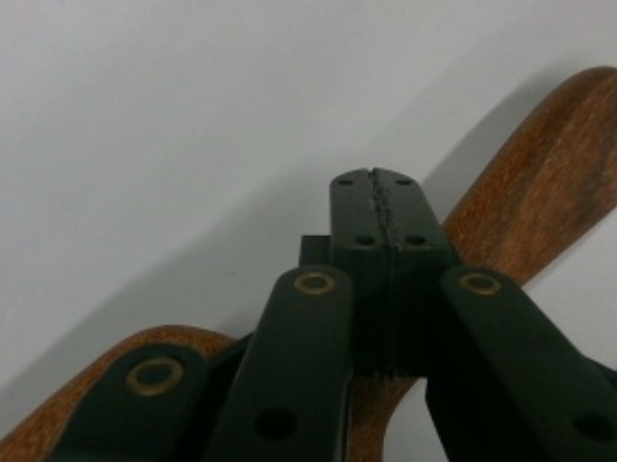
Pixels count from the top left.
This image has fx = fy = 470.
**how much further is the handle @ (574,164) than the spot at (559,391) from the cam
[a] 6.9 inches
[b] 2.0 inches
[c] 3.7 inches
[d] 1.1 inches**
b

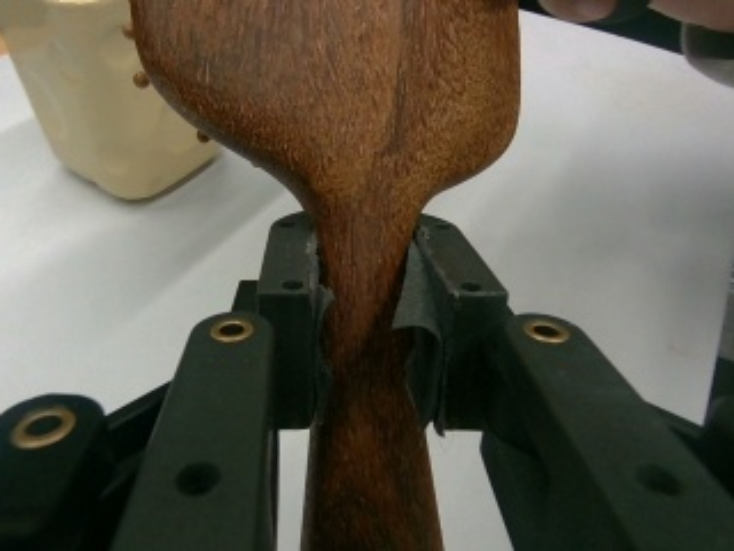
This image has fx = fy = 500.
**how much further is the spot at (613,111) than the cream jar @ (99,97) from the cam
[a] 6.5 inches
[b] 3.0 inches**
a

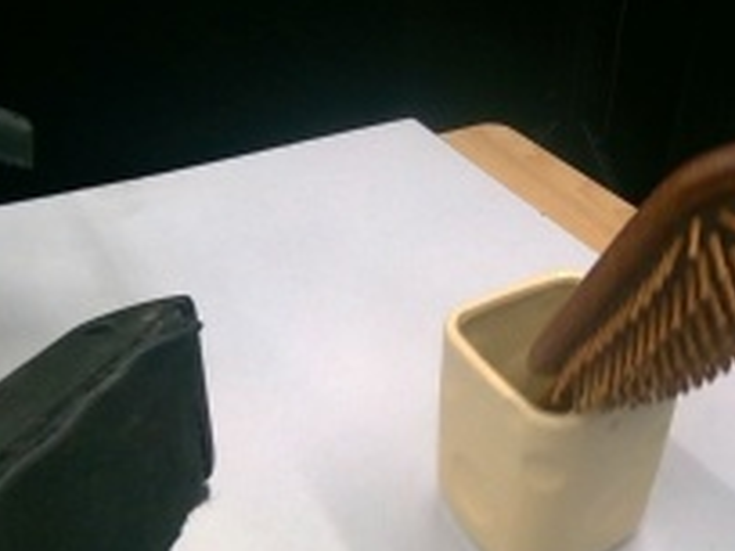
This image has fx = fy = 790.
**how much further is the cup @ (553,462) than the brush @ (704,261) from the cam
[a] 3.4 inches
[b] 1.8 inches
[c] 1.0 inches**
a

